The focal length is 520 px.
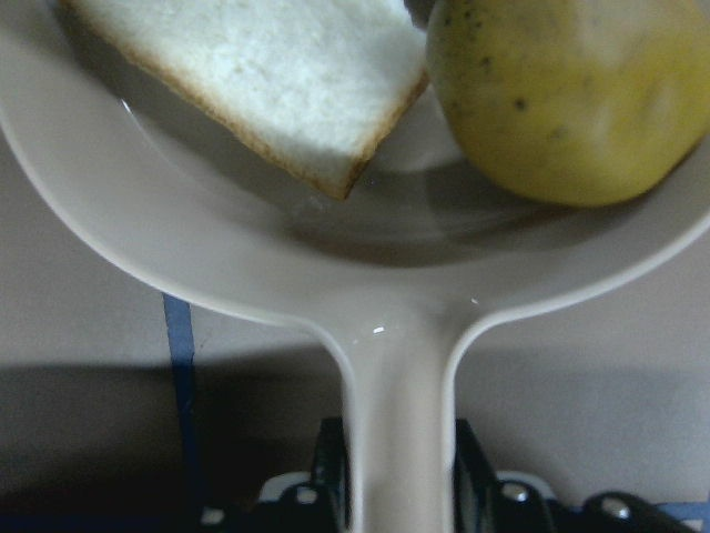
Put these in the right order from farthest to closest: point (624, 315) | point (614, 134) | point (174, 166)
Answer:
point (624, 315)
point (174, 166)
point (614, 134)

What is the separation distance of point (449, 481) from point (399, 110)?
10.5cm

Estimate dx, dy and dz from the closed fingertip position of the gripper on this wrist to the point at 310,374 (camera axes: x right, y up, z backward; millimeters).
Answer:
(-32, 12, -56)

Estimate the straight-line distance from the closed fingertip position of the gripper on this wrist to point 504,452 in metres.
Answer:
0.09

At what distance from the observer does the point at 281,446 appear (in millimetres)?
225

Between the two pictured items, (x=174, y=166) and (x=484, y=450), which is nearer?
(x=174, y=166)

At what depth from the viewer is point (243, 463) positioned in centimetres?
22.8

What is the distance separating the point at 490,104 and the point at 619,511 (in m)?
0.09

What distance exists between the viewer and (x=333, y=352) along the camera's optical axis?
0.456ft

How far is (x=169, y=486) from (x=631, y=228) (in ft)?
0.70

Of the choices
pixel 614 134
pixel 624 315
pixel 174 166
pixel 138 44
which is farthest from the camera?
pixel 624 315

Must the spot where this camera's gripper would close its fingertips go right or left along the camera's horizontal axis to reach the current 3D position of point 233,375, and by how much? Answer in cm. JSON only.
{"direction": "left", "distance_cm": 6.4}

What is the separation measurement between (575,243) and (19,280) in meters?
0.21

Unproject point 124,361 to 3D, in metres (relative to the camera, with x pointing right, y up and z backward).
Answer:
(-0.097, -0.040, -0.215)

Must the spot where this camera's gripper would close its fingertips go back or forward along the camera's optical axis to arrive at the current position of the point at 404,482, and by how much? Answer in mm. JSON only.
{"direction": "back", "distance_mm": 26}

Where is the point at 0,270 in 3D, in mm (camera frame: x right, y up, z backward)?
(-141, -2, -204)

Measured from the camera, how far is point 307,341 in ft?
0.69

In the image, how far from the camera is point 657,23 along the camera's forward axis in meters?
0.12

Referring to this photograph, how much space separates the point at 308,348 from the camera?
0.21m

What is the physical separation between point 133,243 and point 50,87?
5.5 cm

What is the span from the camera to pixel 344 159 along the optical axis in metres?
0.16

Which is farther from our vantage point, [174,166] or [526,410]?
[526,410]

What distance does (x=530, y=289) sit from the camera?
5.61 inches

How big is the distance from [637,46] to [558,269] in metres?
0.06

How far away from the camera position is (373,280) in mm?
171

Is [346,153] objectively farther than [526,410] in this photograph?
No

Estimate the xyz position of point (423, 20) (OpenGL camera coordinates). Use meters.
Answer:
(0.019, 0.070, -0.147)
